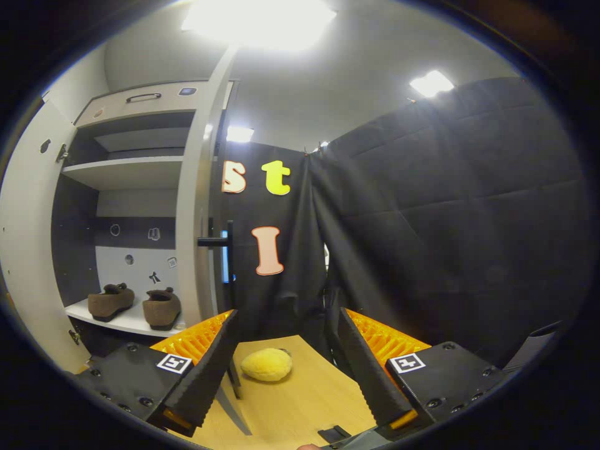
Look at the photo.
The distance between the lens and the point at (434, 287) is 58.0 cm.
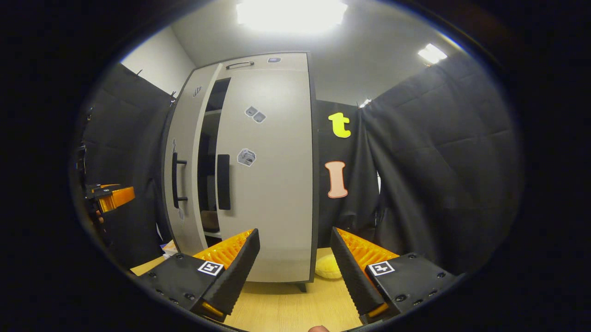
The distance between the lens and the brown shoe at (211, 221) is 38.9 cm.
